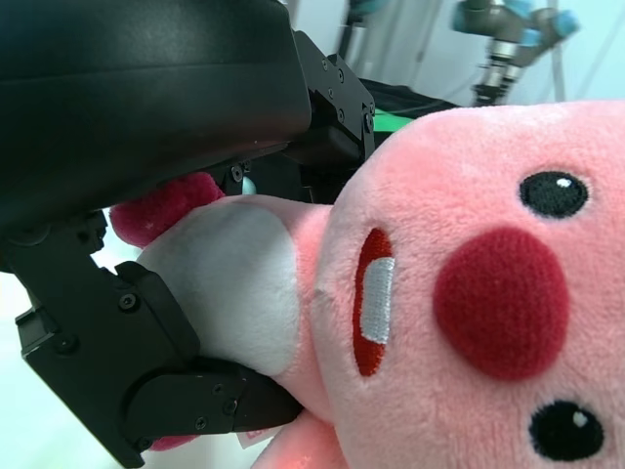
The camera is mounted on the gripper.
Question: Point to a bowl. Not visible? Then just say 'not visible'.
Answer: not visible

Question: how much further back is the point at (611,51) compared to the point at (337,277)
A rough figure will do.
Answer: Around 159 cm.

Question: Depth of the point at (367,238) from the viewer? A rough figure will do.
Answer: Around 8 cm.

